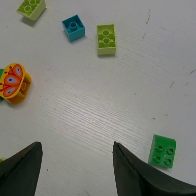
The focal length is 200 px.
### How far left or right should I steer the arm to line up with the green lego at 163,151? (in centimeters)
right 12 cm

### how far till the fingertips are even with the green lego at 163,151
(in centimeters)
8 cm

